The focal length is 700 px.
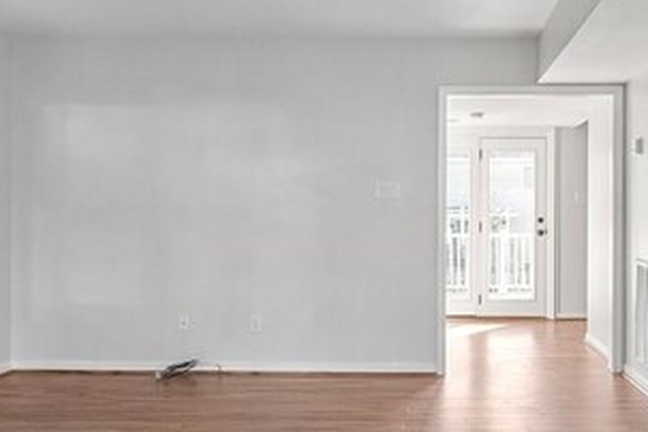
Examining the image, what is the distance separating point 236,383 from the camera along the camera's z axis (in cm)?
507

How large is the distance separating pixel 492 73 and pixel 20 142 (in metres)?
3.59

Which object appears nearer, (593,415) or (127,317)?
(593,415)

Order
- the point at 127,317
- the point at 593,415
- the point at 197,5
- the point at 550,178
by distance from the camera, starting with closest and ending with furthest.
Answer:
the point at 593,415 → the point at 197,5 → the point at 127,317 → the point at 550,178

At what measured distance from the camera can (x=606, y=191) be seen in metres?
5.42

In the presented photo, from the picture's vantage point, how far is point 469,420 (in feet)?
12.9

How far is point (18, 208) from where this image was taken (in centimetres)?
577

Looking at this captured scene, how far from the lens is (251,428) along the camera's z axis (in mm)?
3988

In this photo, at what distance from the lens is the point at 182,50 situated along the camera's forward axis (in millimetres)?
5543

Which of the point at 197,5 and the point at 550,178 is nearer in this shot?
the point at 197,5

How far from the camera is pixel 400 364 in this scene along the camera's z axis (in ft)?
17.0

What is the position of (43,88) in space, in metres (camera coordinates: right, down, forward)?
(-2.04, -0.95, 5.72)

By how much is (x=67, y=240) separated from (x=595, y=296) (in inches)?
170

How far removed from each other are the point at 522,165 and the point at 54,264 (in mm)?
4990

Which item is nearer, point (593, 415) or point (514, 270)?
point (593, 415)

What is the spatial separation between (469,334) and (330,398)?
274cm

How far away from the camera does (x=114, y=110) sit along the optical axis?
18.5 feet

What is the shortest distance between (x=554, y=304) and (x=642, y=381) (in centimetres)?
334

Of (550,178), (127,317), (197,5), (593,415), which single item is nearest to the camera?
(593,415)

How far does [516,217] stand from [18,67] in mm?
5176

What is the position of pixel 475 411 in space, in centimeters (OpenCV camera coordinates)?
(92, 118, 410)

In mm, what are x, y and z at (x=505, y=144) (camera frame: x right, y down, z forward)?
(2155, -845, 7981)

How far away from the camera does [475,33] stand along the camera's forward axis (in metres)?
4.91
